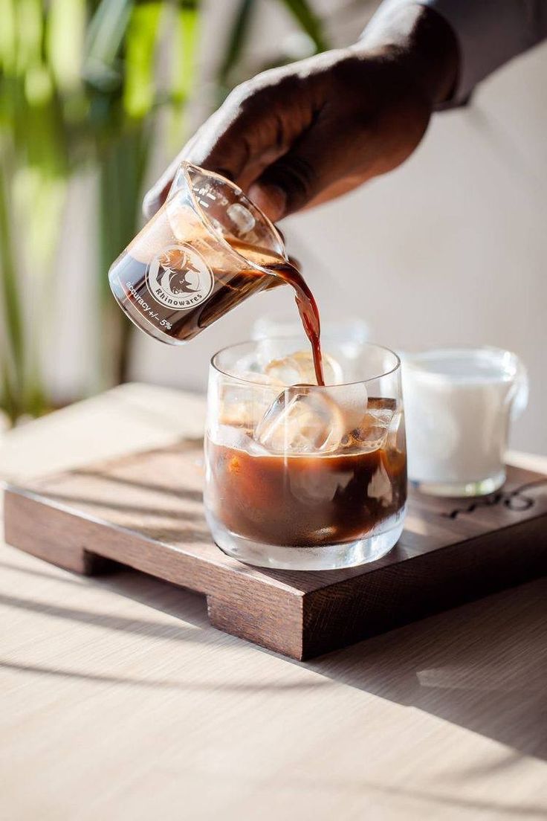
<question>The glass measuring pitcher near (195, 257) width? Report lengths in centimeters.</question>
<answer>4.7 centimeters</answer>
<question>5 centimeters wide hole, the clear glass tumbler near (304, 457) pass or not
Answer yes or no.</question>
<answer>no</answer>
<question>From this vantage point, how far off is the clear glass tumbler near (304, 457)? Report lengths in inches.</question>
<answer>25.4 inches</answer>
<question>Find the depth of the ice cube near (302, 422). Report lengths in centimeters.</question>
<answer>64.3 centimeters</answer>
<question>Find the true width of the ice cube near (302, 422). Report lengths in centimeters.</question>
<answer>3.5 centimeters</answer>
